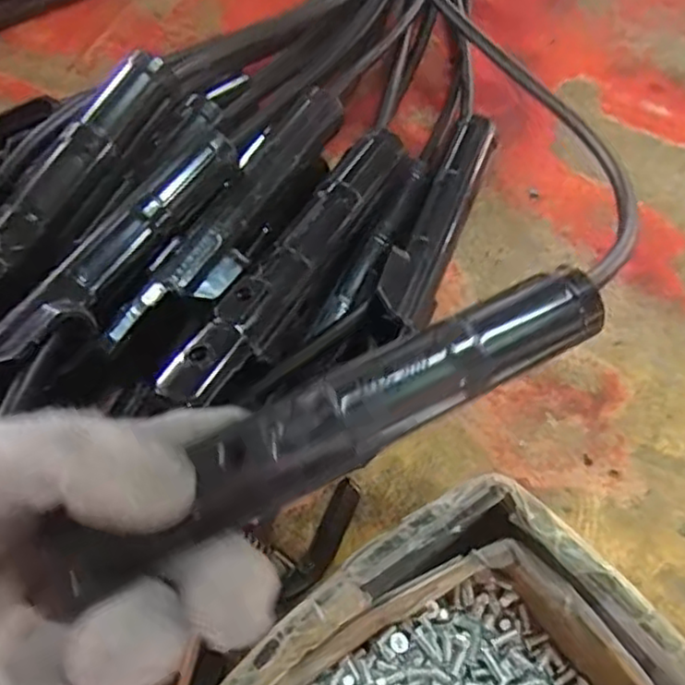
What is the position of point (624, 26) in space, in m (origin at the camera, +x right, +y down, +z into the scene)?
(0.211, -0.236, 0.511)

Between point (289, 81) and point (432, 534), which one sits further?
point (289, 81)

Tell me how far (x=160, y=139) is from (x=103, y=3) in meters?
0.186

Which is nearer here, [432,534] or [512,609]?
[432,534]

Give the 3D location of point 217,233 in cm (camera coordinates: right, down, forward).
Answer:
(-5.9, -5.2, 32.2)

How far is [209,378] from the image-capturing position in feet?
0.923

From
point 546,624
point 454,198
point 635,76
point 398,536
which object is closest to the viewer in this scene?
point 398,536

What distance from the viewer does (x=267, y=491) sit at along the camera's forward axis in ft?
0.667

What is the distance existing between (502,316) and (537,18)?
0.371 meters

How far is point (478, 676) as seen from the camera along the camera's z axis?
28.6cm

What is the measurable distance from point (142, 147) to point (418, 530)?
0.741ft

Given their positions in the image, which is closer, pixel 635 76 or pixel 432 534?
pixel 432 534

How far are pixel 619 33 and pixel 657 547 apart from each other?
1.231ft

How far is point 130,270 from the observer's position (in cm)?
30.7

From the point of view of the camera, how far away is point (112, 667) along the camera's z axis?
15.9 cm

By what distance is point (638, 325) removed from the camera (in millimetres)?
400

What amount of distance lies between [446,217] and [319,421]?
0.189 m

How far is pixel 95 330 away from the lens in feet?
0.945

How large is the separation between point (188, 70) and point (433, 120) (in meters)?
0.171

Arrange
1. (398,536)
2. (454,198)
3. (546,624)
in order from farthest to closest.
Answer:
(454,198), (546,624), (398,536)

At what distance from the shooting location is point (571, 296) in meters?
0.239

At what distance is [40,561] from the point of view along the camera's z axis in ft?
0.648

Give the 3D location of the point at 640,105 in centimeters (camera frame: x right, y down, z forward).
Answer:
(20.8, -16.5, 47.7)
